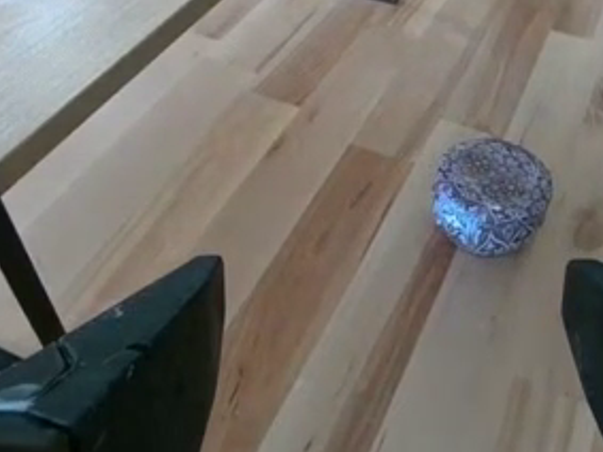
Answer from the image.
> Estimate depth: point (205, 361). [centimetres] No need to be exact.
About 10cm from the camera.
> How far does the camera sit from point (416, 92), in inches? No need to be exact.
The depth is 19in.
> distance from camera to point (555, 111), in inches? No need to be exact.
It's roughly 18in from the lens.
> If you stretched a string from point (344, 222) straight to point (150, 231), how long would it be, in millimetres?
~110mm
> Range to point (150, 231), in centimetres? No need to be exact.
That's 39cm.
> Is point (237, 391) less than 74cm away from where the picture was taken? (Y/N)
Y
